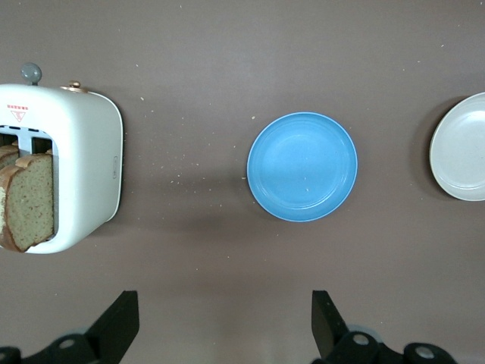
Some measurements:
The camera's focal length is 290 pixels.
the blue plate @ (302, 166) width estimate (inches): 7.9
